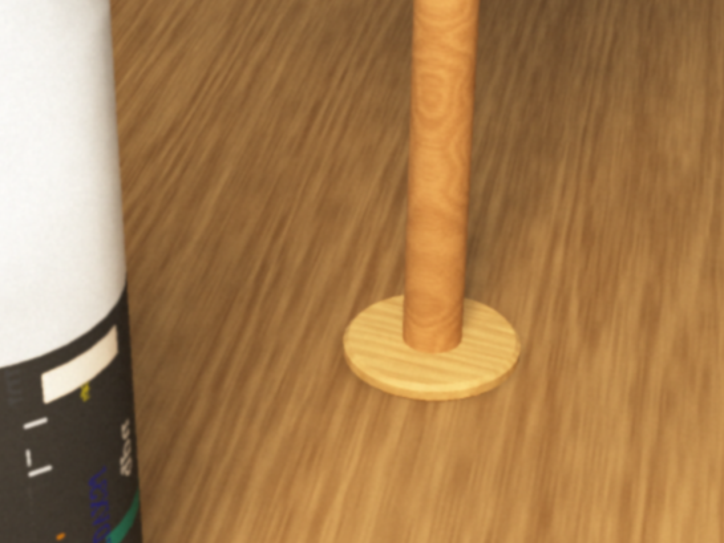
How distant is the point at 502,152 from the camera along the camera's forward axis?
2.915 ft

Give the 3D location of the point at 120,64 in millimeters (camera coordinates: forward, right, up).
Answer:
(967, -126, 108)

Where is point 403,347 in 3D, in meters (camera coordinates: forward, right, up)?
(0.726, 0.016, -0.030)

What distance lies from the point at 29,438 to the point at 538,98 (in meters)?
0.524

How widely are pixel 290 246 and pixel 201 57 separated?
203mm

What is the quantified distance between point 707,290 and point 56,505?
0.383m

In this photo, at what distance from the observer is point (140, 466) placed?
67.0 centimetres

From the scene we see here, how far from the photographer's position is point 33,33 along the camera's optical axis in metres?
0.416

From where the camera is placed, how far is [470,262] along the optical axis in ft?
2.620

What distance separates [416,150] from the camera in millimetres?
681

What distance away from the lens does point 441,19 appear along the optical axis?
0.650 m

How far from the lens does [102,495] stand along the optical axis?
490mm

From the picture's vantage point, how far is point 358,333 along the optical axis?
2.406ft

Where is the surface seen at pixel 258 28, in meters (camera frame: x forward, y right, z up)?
(1.009, -0.056, 0.133)

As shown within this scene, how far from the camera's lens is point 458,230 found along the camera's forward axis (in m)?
0.697
